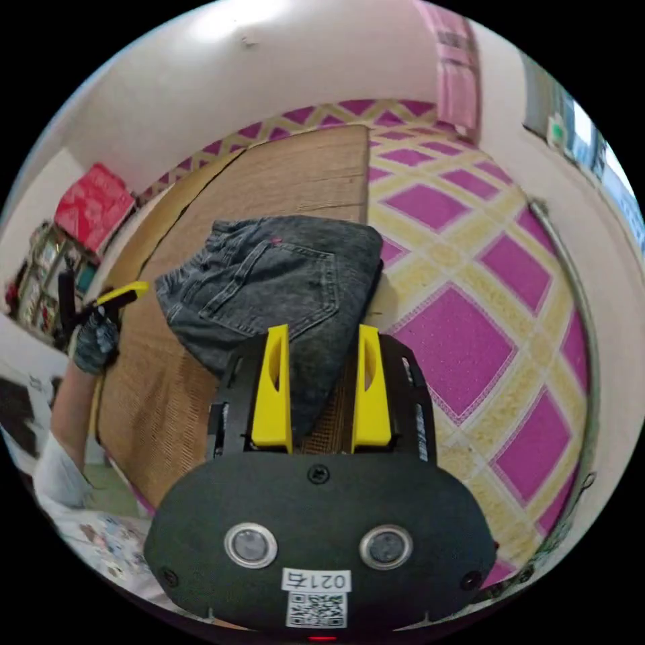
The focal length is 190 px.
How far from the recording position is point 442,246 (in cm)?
35.8

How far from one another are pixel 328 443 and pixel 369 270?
286 mm

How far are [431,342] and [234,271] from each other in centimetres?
39.2

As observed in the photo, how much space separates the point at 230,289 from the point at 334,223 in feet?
0.825

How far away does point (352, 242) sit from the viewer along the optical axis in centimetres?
34.0

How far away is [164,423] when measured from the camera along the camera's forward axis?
0.322m

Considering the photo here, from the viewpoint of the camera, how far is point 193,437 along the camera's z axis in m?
0.296

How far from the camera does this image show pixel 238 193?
2.271 ft

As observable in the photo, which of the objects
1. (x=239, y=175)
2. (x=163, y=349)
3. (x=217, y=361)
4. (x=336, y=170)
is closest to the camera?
(x=217, y=361)

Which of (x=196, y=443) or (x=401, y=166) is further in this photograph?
(x=401, y=166)

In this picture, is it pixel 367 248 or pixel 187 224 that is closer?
pixel 367 248

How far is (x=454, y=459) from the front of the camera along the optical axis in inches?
8.41

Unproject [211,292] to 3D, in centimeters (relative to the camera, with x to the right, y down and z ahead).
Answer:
(-21.4, -7.0, 32.6)

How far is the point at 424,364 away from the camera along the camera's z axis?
278mm

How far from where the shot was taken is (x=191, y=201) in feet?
2.774

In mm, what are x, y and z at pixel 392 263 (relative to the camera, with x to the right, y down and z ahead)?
(140, -135, 367)

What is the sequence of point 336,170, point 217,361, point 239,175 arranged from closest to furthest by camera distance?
point 217,361
point 336,170
point 239,175

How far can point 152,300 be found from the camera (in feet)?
1.700

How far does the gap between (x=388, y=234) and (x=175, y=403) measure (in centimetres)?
62.7

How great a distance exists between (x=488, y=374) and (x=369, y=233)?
1.120ft

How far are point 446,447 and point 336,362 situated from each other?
8.72 inches

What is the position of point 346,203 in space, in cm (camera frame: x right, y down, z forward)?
(6.4, -36.3, 48.1)
